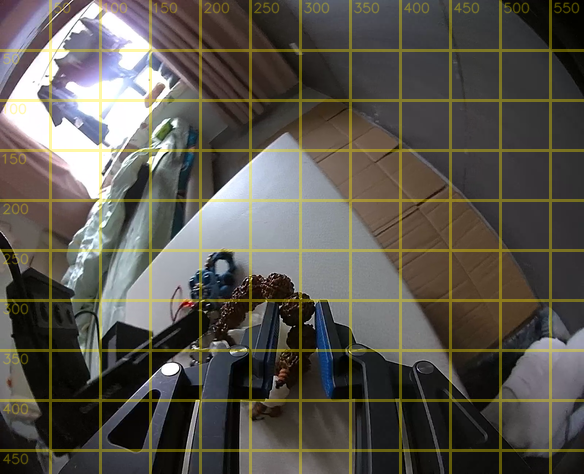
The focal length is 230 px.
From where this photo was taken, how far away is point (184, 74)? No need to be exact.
Its depth is about 37 inches.
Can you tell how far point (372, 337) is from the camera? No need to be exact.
Roughly 5 inches from the viewpoint.
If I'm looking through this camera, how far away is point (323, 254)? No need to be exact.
Close to 6 inches.
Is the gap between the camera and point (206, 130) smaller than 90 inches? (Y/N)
Y
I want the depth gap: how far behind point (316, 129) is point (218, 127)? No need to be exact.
by 17 inches
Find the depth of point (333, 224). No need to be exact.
Roughly 6 inches from the viewpoint.
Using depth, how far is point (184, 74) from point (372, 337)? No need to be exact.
About 62 inches, straight-line.
